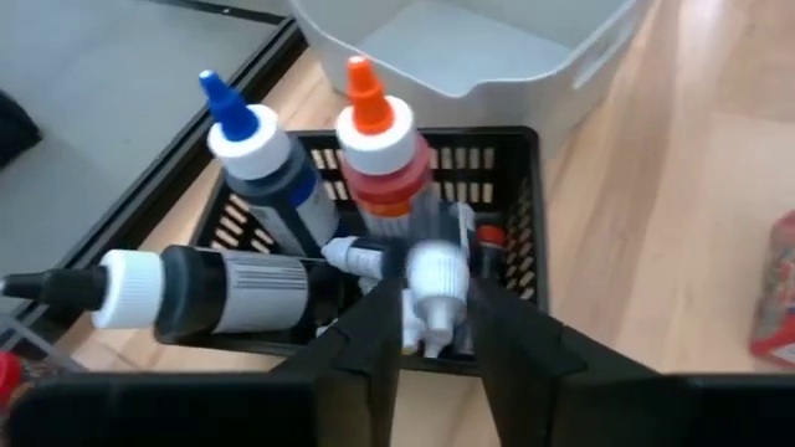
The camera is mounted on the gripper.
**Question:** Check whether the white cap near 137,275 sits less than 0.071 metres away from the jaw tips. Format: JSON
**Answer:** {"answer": false}

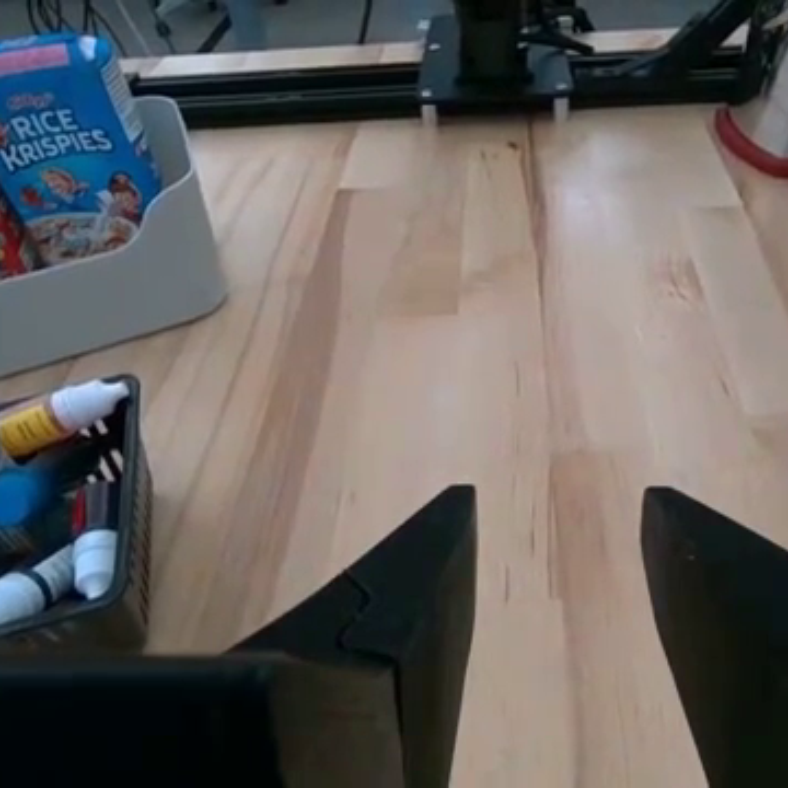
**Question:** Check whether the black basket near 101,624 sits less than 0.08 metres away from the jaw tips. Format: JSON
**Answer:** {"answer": false}

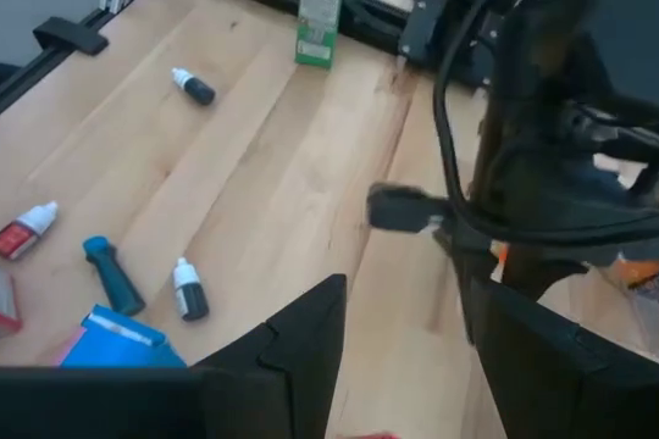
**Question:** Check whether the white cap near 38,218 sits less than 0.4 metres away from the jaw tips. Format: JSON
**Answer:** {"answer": true}

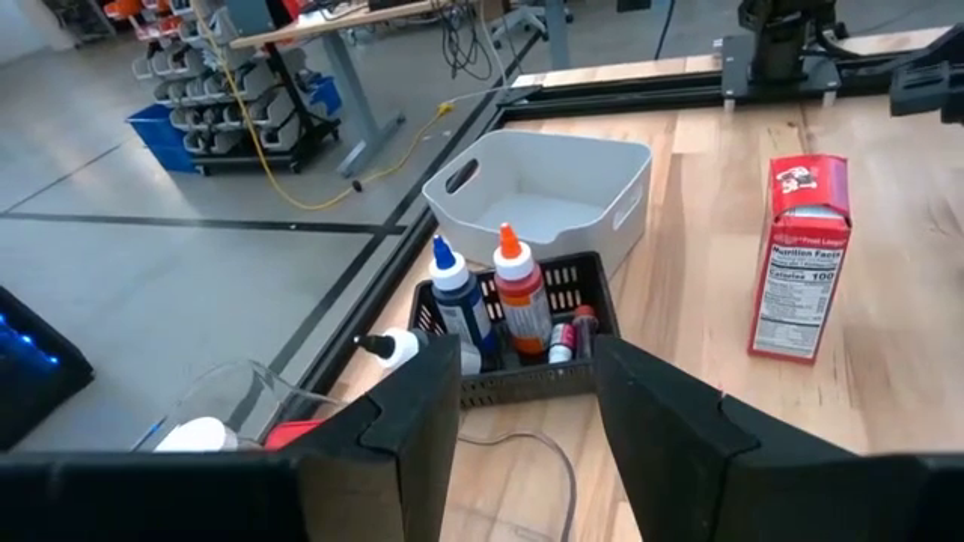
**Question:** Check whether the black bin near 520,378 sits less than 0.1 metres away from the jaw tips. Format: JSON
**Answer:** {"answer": false}

